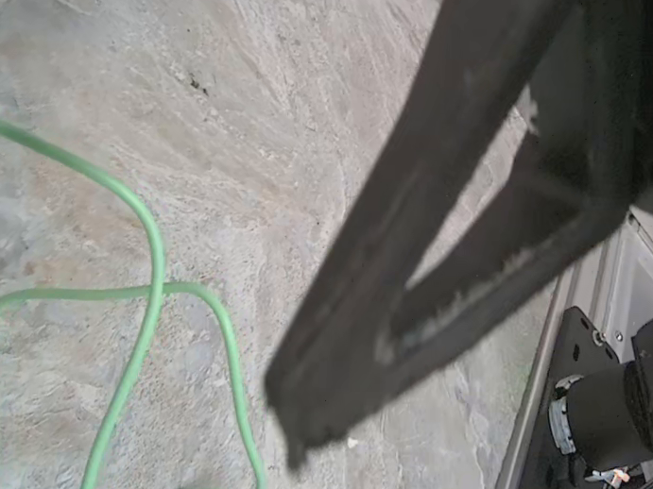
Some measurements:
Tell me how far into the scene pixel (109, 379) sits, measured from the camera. Looks like 11.3 in.
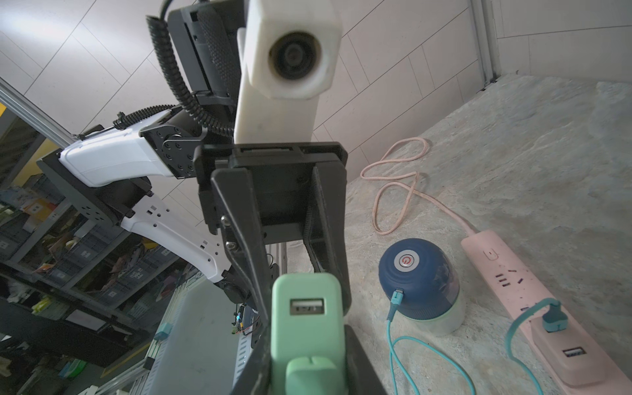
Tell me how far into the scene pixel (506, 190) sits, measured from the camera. Looks like 14.8 in.
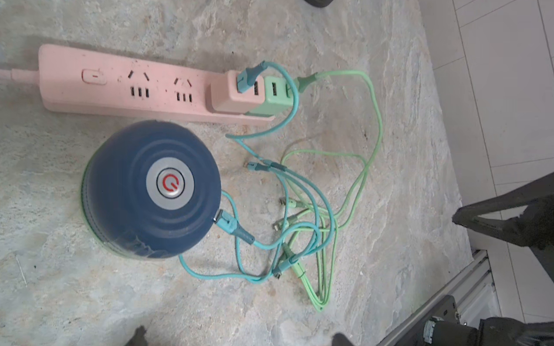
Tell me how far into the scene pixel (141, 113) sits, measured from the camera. Looks like 9.8 in.
